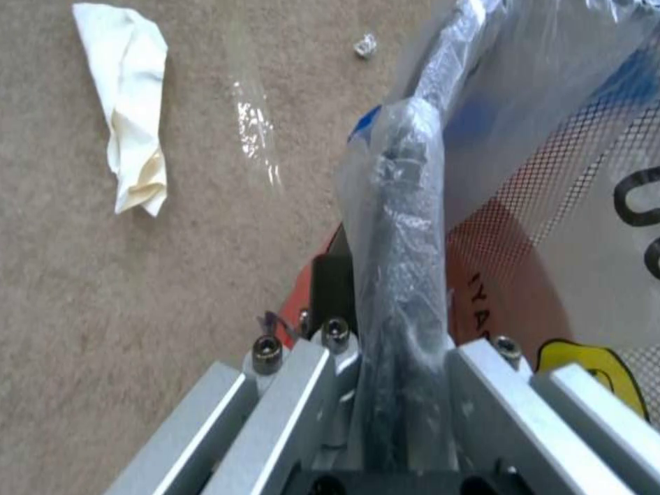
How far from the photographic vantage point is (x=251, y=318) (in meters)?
0.370

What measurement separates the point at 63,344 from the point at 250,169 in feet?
0.766

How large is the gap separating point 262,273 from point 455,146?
0.271m

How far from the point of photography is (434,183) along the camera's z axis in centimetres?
9.8

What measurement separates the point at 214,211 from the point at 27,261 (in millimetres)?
182

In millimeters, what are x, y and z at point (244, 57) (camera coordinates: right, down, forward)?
(-118, -198, 474)

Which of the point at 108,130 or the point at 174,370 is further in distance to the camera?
the point at 108,130

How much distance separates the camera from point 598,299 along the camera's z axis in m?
0.186

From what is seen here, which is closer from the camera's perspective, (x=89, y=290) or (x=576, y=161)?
(x=576, y=161)

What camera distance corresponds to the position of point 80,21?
1.310ft

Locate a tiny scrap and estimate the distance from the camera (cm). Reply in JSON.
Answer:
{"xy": [366, 45], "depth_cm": 51.3}

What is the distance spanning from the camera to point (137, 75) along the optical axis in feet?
1.269

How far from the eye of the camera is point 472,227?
0.215m

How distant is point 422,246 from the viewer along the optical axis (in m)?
0.095

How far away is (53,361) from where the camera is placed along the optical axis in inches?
12.55

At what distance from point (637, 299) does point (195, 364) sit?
13.61 inches

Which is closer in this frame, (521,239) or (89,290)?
(521,239)

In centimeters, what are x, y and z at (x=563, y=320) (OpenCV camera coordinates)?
(13.8, 3.2, 20.0)
